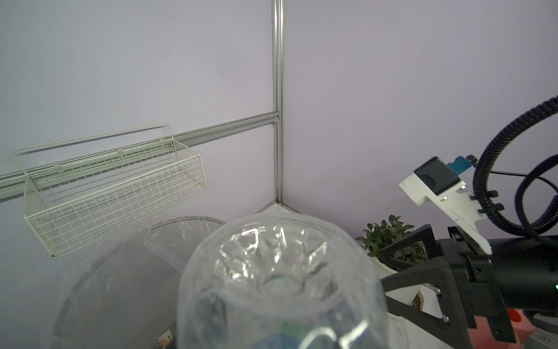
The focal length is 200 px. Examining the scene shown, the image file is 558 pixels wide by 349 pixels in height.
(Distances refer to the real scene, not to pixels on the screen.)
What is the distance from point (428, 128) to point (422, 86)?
0.341ft

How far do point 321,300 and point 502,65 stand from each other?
61.3cm

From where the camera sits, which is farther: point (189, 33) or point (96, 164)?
point (189, 33)

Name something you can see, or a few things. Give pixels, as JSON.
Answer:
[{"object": "bottle", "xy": [277, 287]}]

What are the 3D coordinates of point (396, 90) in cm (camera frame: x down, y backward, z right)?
(-20.8, -54.1, 33.8)

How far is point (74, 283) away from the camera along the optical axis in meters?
0.295

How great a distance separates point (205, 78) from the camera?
562mm

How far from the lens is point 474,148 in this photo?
1.566 feet

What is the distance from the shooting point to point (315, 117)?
0.730m

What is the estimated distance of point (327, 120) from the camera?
2.307 feet

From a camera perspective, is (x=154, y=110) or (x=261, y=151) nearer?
(x=154, y=110)

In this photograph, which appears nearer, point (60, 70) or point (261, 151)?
point (60, 70)

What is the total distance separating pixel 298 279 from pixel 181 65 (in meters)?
0.571

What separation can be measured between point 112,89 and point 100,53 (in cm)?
6.2

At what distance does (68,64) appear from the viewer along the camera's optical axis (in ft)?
1.194

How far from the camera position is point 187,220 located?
425 mm

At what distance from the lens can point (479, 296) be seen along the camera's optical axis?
0.164 metres

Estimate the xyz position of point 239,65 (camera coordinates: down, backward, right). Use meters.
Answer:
(-0.320, -0.633, -0.113)
